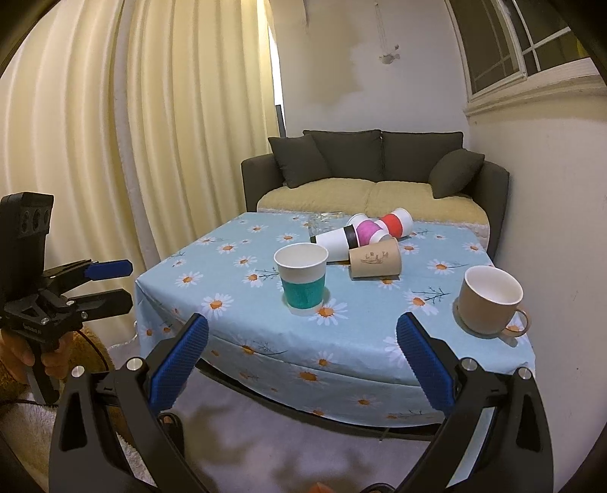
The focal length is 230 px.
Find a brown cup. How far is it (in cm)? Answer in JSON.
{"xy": [376, 260], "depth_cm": 38.5}
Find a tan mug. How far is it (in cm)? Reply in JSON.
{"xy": [489, 300], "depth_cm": 21.3}
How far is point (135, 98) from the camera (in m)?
0.63
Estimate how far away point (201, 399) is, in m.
0.59
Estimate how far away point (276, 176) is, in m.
1.30
